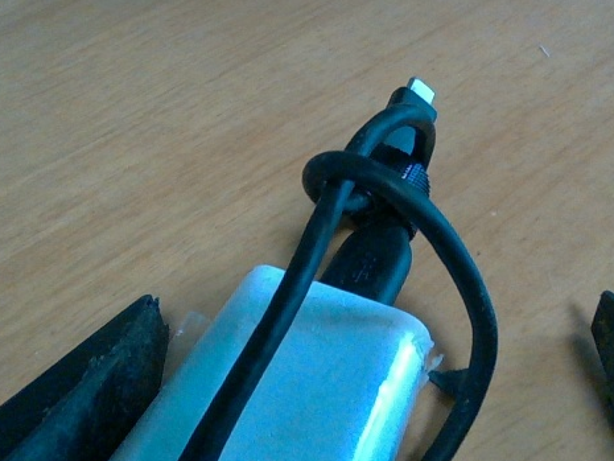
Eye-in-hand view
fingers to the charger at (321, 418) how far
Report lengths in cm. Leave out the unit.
2.6
